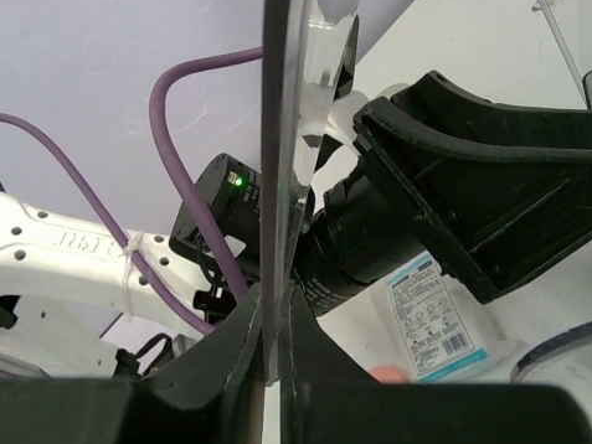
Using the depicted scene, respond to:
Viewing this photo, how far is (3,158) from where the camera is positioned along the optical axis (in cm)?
74.1

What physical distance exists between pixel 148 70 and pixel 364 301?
49.6 cm

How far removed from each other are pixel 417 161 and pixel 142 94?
2.151 feet

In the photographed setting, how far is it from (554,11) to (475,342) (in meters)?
0.439

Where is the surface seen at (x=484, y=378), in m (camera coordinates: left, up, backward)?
(-0.159, -0.132, -0.402)

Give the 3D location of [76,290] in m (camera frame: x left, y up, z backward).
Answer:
(0.155, -0.049, -0.341)

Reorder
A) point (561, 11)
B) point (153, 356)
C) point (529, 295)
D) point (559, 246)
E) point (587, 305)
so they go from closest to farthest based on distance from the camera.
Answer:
point (559, 246)
point (587, 305)
point (529, 295)
point (561, 11)
point (153, 356)

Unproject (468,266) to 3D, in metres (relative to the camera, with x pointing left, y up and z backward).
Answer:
(-0.076, -0.019, -0.212)

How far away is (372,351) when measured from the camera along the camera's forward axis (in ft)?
1.632

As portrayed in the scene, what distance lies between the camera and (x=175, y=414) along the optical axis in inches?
1.92

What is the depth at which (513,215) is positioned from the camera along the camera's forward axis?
20.4cm

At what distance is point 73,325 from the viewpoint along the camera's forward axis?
0.500m

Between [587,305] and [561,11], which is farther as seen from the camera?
[561,11]

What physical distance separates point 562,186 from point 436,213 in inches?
1.99

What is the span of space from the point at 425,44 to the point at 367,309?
0.437m

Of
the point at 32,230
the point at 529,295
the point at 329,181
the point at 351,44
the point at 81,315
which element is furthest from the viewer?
the point at 81,315

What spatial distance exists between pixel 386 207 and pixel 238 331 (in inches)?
6.32

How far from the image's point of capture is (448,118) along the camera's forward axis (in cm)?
28.5

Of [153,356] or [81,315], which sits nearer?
[153,356]

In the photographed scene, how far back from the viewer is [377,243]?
26.2 cm

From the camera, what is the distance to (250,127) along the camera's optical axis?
0.862m

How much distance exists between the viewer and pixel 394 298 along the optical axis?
46.8cm

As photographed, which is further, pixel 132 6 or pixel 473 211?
pixel 132 6
